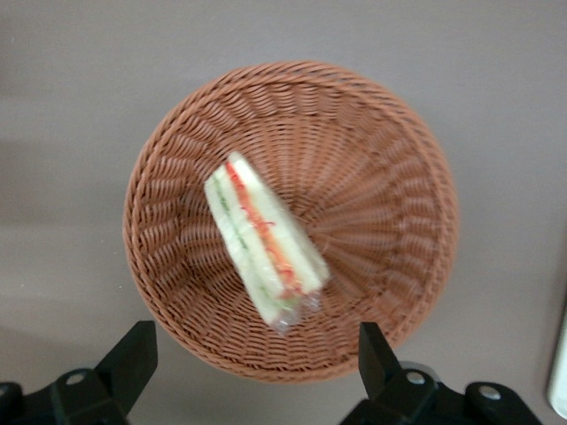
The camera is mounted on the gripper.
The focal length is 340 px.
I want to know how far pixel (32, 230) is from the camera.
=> Maybe 35.2 centimetres.
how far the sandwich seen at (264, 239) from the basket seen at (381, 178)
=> The distance is about 14.4 centimetres.
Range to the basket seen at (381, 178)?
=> Looks like 33.4 centimetres.
